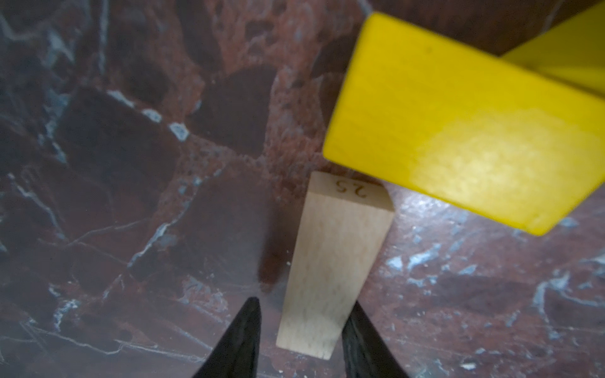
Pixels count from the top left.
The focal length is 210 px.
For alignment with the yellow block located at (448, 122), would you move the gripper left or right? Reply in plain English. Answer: Measured against the claw, the yellow block located at (448, 122) lies right.
